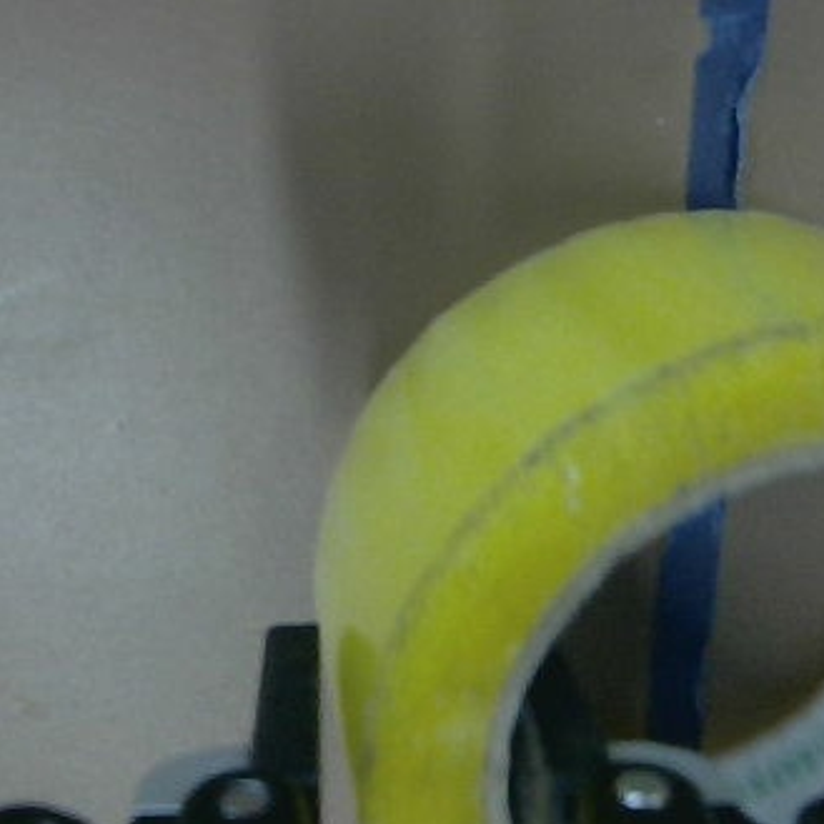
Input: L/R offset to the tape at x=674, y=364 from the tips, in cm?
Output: right: 2.8 centimetres
